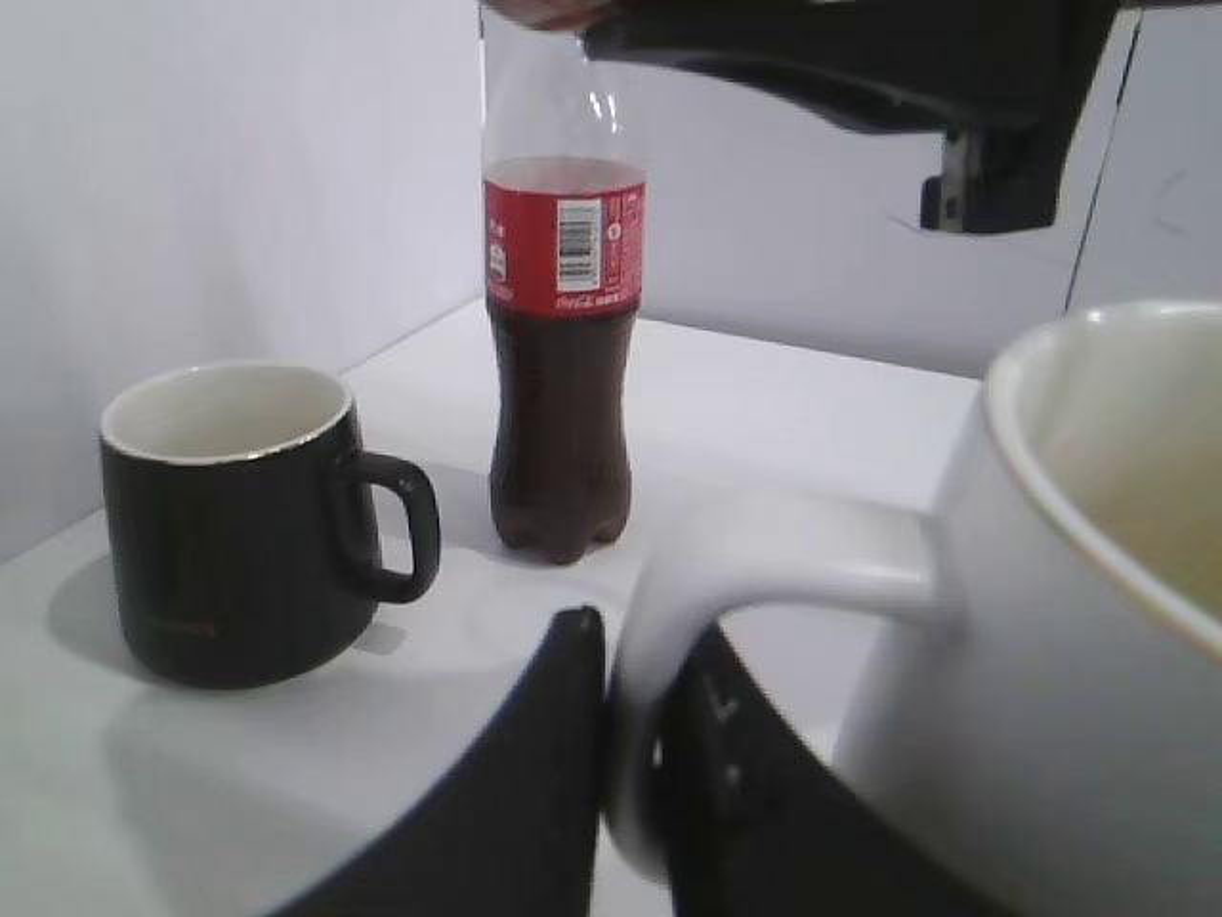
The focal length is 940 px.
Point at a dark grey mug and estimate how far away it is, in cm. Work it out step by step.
Location: (239, 518)
Endpoints: (108, 541), (436, 502)
Size in the image = √((436 - 108)² + (541 - 502)²) = 330 px
True size ≈ 10.8 cm
Distance from the camera = focal length · true size / size in the image = 940 · 10.8 / 330 = 30.8 cm
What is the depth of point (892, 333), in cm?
64.9
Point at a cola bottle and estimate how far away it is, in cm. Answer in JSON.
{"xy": [564, 365], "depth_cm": 36.3}
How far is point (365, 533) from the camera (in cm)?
34.4
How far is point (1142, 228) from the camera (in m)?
0.571
